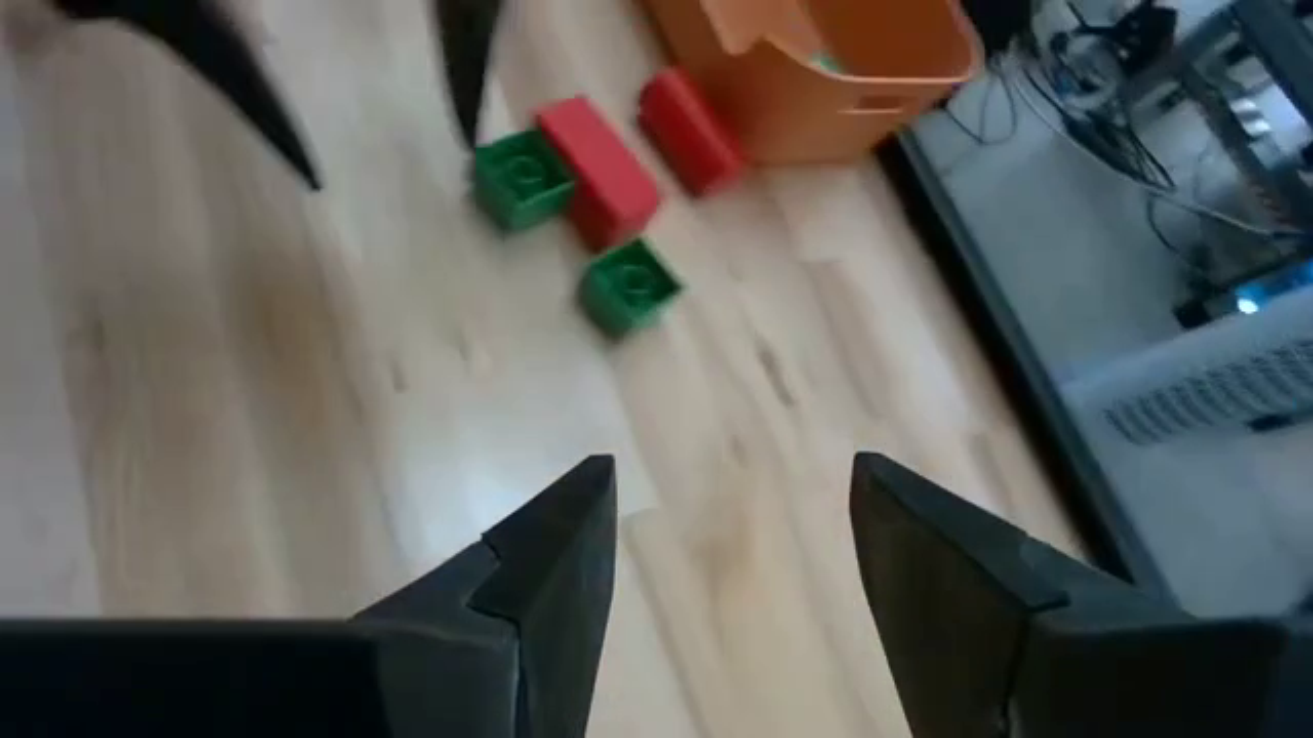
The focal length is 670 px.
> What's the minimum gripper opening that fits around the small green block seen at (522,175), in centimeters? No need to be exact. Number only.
4
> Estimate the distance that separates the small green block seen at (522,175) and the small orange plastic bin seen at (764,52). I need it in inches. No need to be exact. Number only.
5
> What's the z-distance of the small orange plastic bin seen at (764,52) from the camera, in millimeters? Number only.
293
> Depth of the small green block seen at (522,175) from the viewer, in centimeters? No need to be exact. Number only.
28
